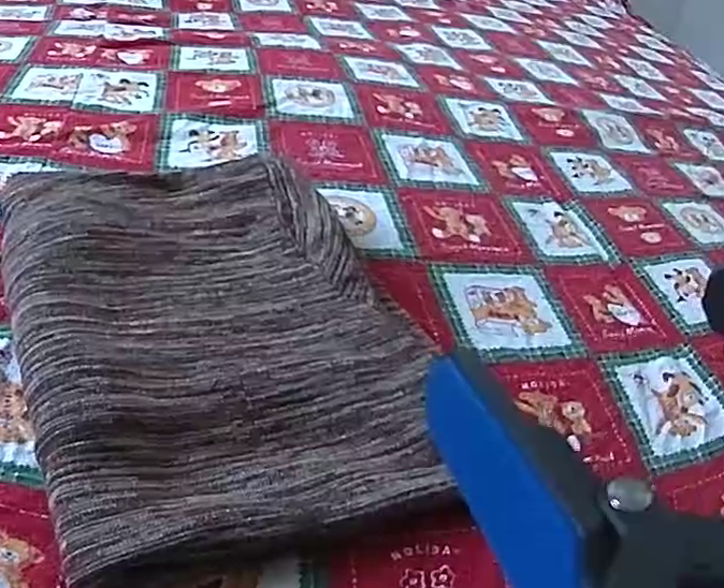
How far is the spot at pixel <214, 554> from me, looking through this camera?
Approximately 23.3 cm

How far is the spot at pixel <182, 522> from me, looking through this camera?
Approximately 22.7 cm

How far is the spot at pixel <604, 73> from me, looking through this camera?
Approximately 92.7 cm

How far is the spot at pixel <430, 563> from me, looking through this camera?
Approximately 27.1 cm

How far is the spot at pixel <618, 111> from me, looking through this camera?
Approximately 76.5 cm

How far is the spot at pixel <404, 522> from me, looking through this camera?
Approximately 28.3 cm

